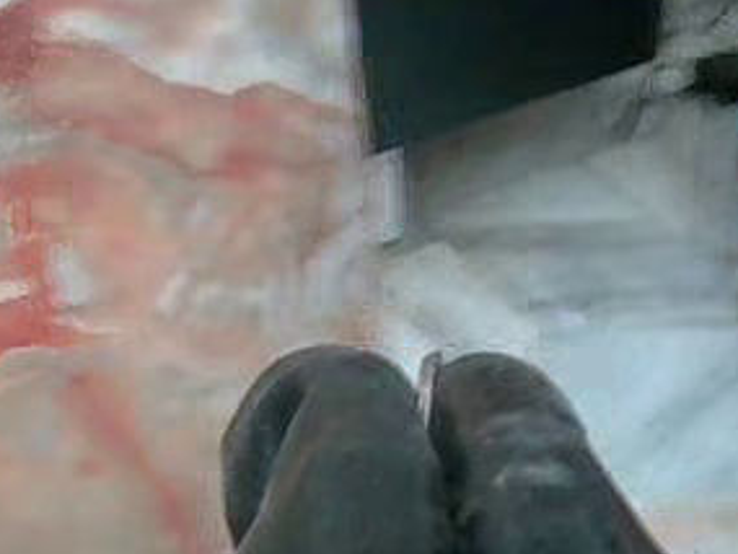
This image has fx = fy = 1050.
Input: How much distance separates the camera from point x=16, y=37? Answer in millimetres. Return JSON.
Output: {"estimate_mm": 418}
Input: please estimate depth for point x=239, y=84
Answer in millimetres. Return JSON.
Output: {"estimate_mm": 473}
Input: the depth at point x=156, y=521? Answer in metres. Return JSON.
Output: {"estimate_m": 0.572}
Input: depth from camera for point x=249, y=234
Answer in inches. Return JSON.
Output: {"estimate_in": 20.2}
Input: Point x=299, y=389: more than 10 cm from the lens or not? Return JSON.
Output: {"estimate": false}
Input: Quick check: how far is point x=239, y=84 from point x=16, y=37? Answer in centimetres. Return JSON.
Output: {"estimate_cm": 9.8}
